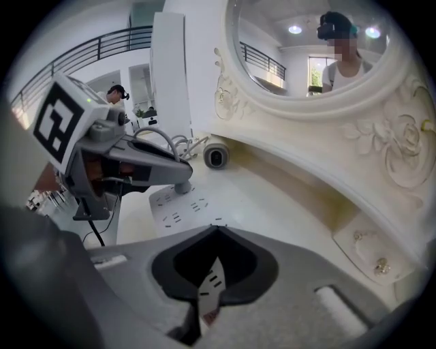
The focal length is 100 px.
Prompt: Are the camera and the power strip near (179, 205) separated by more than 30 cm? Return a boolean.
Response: False

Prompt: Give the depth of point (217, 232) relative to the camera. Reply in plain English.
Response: From the viewpoint of this photo, point (217, 232) is 9.8 cm away.

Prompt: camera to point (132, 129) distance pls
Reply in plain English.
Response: Looking through the camera, point (132, 129) is about 159.6 cm away.

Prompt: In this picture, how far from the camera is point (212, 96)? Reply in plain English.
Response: The z-distance from the camera to point (212, 96) is 42.6 cm.

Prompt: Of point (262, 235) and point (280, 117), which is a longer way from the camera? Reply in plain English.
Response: In terms of distance to the camera, between point (262, 235) and point (280, 117) the larger belongs to point (280, 117).

